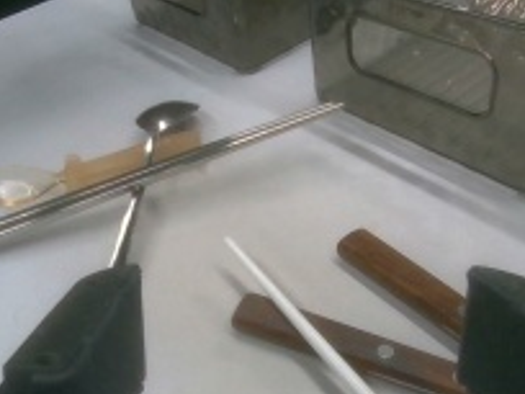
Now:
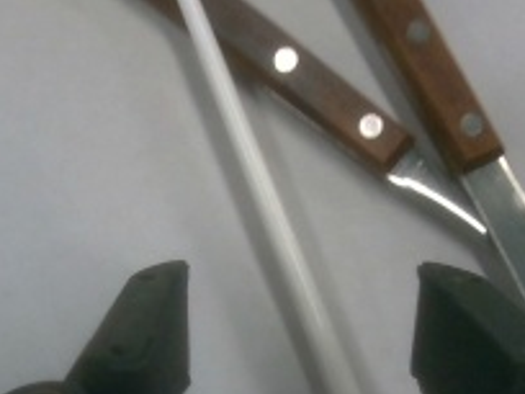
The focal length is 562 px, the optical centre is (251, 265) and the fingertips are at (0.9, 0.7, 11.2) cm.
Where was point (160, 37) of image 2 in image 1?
[293, 364]
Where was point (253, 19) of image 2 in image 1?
[355, 333]
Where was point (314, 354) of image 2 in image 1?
out of view
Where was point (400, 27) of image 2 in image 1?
[452, 312]
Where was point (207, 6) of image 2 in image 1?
[322, 333]
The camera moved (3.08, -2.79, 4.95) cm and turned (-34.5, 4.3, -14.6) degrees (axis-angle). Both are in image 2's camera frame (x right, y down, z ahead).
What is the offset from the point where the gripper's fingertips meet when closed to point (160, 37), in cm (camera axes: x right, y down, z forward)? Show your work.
Match in image 1: (293, 364)
Lens distortion: small
Corrected for the turn = (293, 364) rotated by (34.5, -4.3, 14.6) degrees = (270, 16)
Parallax in x = 270 − 160 = 110 px
Pixels from centre = 270 − 251 = 19 px
Depth = (focal length × move right − pixels from centre × move ahead) / parallax = (562 × 3.08 − 19 × 4.95) / 110 = (1730.96 − 94.05) / 110 = 1636.91 / 110 = 14.9 cm
Right of the camera = (x − centre x) × depth / focal length = (160 − 251) × 14.9 / 562 = -2.4 cm
Down from the camera = (y − centre y) × depth / focal length = (37 − 265) × 14.9 / 562 = -6.0 cm
From the fingertips = (right, down, depth) − fingertips = (-2.4, -6.0, 14.9) − (0.9, 0.7, 11.2) = (-3.3, -6.7, 3.7) cm
Between the fingers? no
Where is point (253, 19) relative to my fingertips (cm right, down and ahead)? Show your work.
Match in image 1: (355, 333)
Lens distortion: small
Corrected for the turn = (355, 333) rotated by (34.5, -4.3, 14.6) degrees = (344, -1)
Parallax in x = 344 − 253 = 91 px
Pixels from centre = 344 − 251 = 93 px
Depth = (focal length × move right − pixels from centre × move ahead) / parallax = (562 × 3.08 − 93 × 4.95) / 91 = (1730.96 − 460.35) / 91 = 1270.61 / 91 = 14.0 cm
Right of the camera = (x − centre x) × depth / focal length = (253 − 251) × 14.0 / 562 = 0.0 cm
Down from the camera = (y − centre y) × depth / focal length = (19 − 265) × 14.0 / 562 = -6.1 cm
From the fingertips = (right, down, depth) − fingertips = (0.0, -6.1, 14.0) − (0.9, 0.7, 11.2) = (-0.9, -6.8, 2.8) cm
Between the fingers? no
